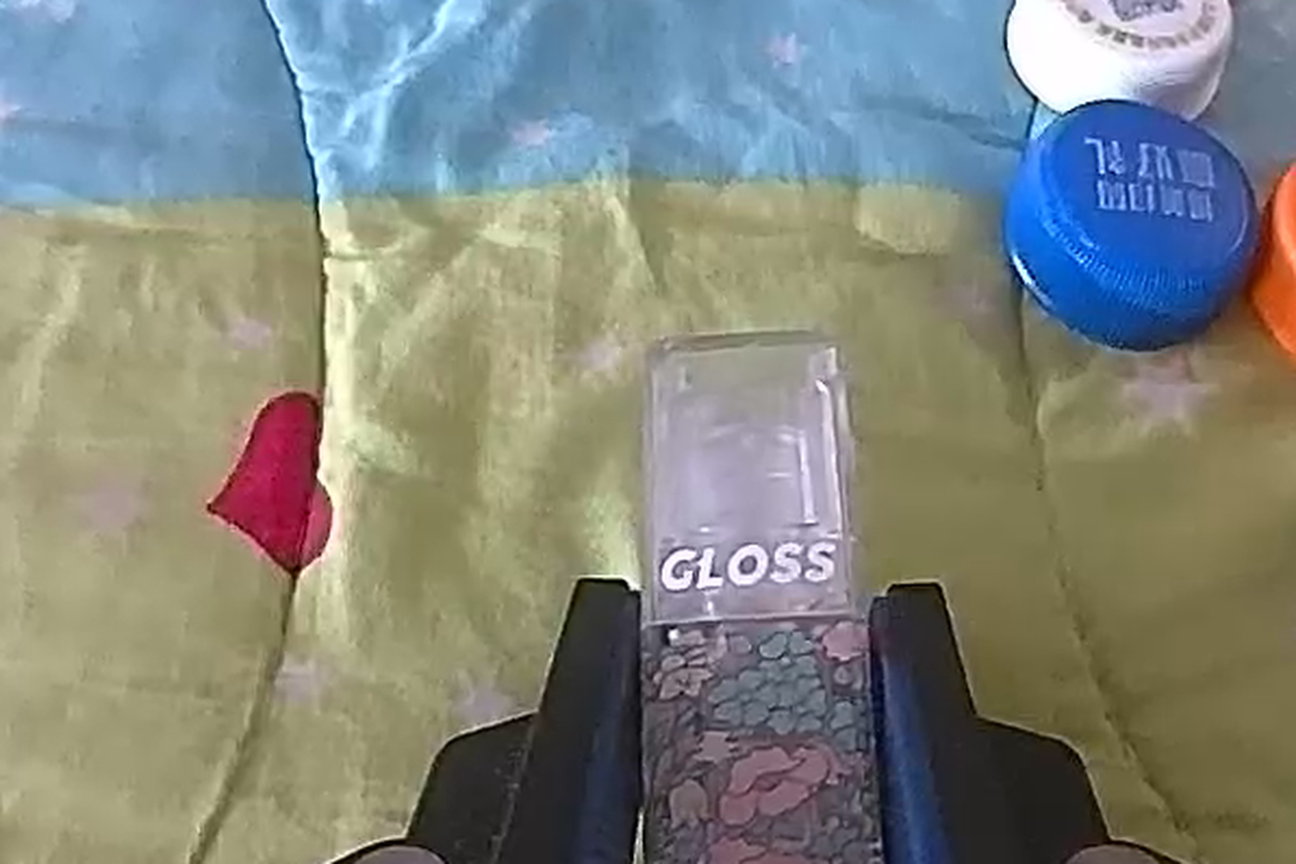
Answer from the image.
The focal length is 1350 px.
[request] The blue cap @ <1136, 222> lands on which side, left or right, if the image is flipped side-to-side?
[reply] left
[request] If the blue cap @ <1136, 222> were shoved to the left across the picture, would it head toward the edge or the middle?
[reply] the middle
